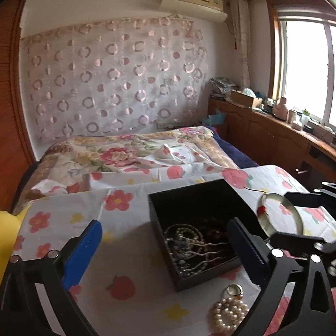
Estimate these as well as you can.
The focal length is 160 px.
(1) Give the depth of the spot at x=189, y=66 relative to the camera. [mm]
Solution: 1713 millimeters
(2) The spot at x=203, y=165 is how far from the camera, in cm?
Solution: 70.1 centimeters
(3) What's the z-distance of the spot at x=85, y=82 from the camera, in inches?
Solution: 57.1 inches
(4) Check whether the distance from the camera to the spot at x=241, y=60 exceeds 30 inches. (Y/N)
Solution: Y
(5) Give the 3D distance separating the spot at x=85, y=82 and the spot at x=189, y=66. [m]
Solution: 1.265 meters
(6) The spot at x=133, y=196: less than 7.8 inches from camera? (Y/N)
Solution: N
